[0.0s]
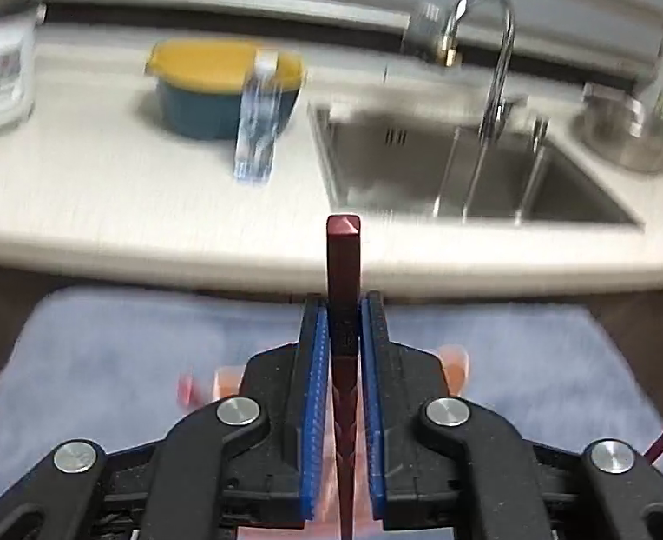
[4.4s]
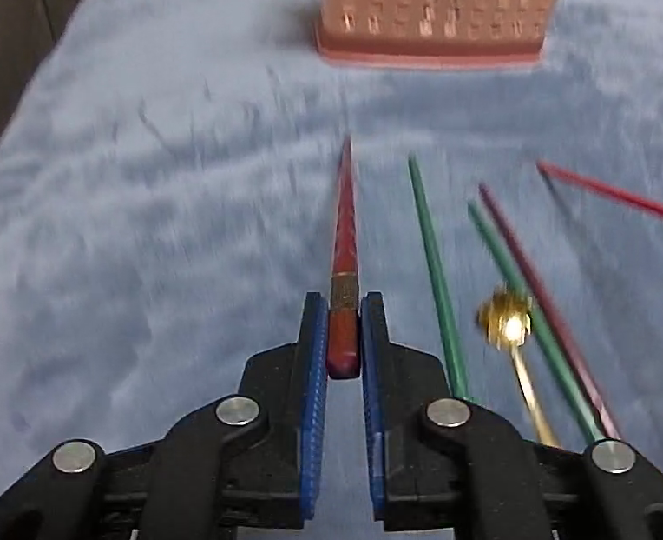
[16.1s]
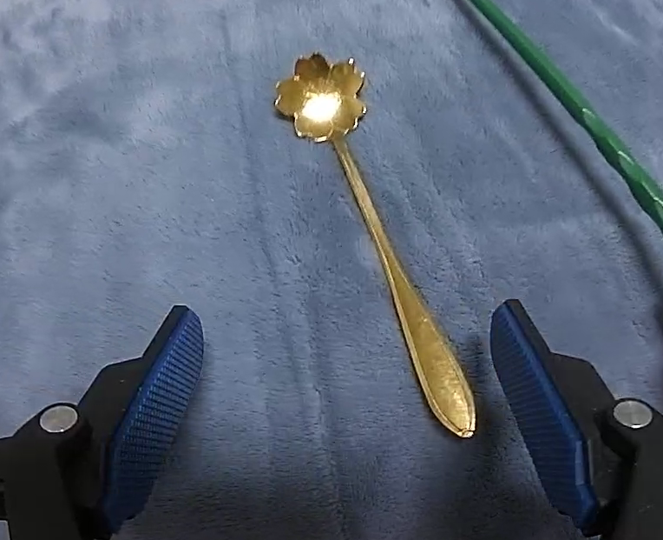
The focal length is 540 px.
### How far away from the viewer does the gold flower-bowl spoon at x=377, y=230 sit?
15.2 centimetres

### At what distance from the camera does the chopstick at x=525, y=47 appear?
16.8 centimetres

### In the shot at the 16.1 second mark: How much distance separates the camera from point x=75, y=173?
15.4 centimetres

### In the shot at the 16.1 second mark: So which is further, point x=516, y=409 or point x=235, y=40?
point x=235, y=40

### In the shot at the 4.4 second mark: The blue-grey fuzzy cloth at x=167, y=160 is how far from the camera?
30.4 centimetres

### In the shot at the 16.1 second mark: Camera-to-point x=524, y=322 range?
11.4 centimetres

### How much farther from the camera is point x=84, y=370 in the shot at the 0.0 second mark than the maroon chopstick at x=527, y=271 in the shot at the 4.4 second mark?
23.2 centimetres

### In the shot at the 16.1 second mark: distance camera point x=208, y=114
16.4 centimetres

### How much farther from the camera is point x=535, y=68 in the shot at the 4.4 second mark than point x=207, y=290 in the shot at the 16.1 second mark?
23.4 centimetres

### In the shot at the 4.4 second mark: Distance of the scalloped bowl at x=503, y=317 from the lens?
25.4 centimetres

